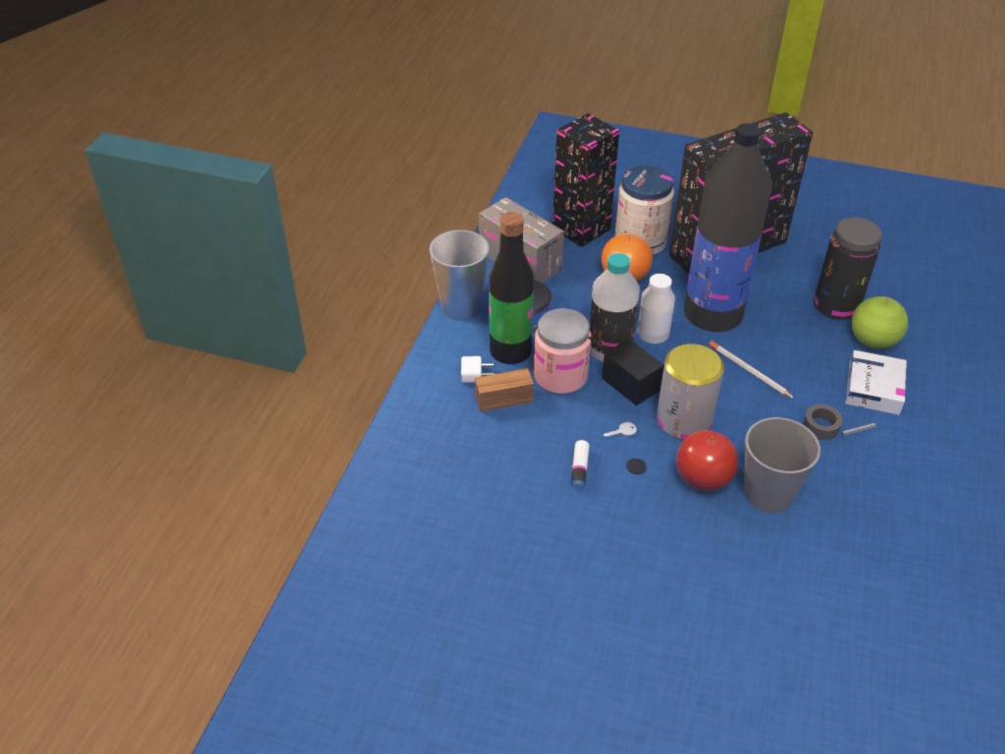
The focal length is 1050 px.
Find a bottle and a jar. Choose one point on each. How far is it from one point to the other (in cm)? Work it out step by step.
Bottle: pixel (728, 235), depth ≈ 140.6 cm
Jar: pixel (847, 267), depth ≈ 147.5 cm
Offset across the image ≈ 18.5 cm
Depth offset = 147.5 − 140.6 = 6.9 cm
Straight-line distance = √(offset across the image² + depth offset²) = √(18.5² + 6.9²) = 19.7 cm
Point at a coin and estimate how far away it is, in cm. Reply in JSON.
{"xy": [636, 466], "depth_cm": 134.9}
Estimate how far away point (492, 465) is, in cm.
135.3
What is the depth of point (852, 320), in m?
1.497
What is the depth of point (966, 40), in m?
3.951
